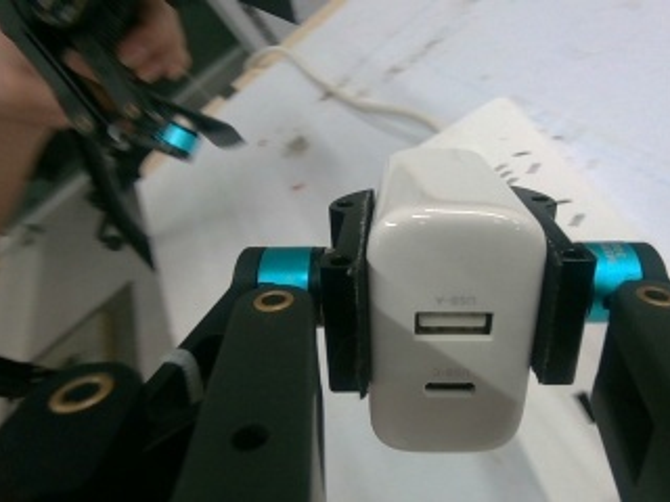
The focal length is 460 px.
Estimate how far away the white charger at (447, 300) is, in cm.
8.8
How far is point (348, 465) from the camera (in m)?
0.231
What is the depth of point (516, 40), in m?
0.353
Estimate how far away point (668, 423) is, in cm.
5.7
